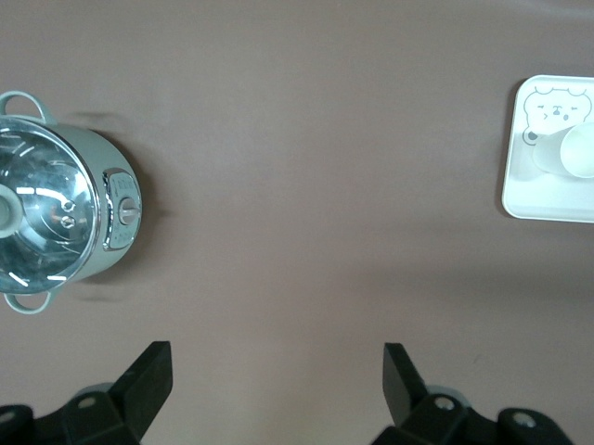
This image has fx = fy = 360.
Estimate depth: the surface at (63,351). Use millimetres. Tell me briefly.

Somewhere near 649 millimetres.

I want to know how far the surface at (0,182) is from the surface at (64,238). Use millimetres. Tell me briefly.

Best guess: 113 millimetres.

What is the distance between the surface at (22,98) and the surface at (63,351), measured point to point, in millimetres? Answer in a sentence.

That's roughly 445 millimetres.

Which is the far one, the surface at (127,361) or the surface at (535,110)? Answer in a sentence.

The surface at (127,361) is more distant.

